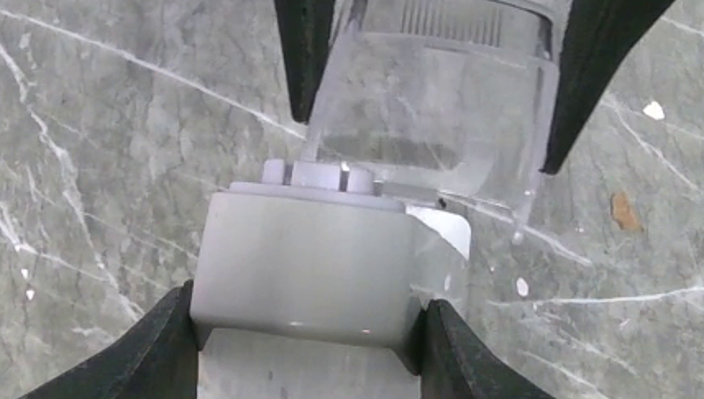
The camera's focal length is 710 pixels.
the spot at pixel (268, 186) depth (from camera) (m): 0.13
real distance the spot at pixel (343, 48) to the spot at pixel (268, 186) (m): 0.03
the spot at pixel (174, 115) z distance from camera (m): 0.35
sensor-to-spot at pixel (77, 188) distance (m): 0.34
